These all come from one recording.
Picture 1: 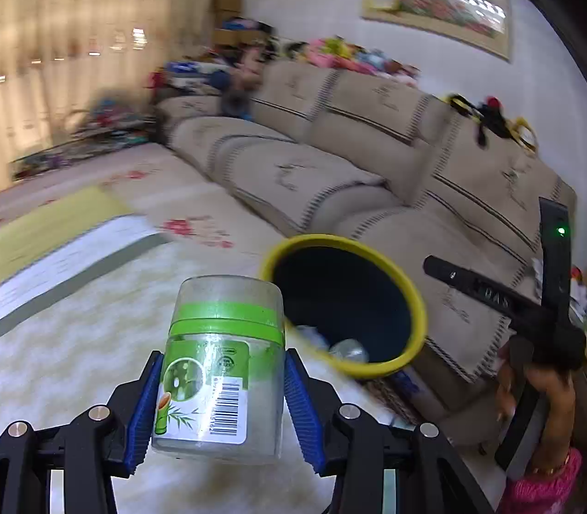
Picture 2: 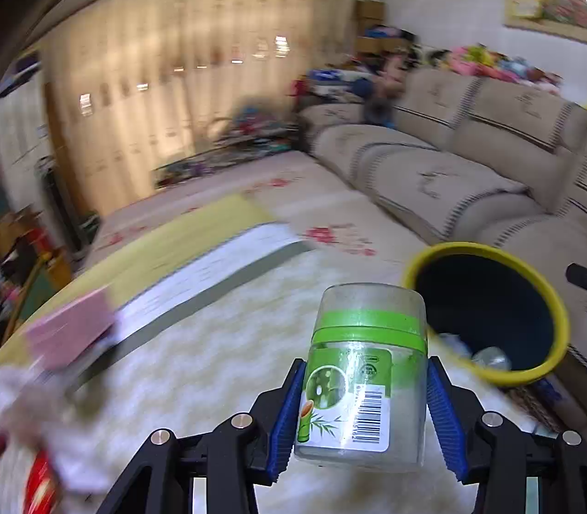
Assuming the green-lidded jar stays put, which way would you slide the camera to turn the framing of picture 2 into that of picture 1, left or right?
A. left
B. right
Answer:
B
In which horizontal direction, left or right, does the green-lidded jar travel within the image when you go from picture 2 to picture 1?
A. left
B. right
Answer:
A
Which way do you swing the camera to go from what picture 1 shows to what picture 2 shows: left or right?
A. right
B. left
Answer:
B
